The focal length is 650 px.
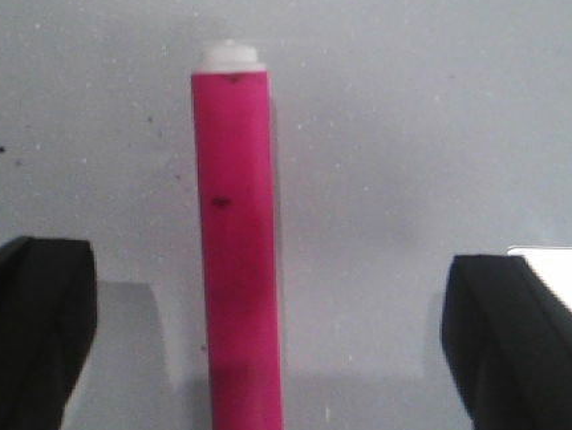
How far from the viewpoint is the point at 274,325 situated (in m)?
0.14

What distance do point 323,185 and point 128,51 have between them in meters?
0.05

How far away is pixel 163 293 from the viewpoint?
0.15 meters

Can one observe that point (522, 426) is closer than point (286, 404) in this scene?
Yes

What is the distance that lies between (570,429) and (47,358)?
0.06 metres

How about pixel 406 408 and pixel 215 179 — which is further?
pixel 406 408

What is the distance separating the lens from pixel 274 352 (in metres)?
0.14

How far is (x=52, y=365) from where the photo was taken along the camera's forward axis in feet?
0.29

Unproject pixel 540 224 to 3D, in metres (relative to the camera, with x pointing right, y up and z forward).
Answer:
(0.058, -0.002, 0.150)

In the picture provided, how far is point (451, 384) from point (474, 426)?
61 mm

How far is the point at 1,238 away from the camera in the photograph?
0.15 meters

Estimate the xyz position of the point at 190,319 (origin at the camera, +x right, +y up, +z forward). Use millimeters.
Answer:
(-22, -24, 156)

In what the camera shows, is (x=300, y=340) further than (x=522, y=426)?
Yes

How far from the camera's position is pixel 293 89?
0.14m

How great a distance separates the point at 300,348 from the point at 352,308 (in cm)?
1.5

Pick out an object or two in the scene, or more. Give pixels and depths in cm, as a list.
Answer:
- pink pen (240, 280): 14.0 cm

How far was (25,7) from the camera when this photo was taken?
0.464 ft

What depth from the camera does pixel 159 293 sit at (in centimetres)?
15.4
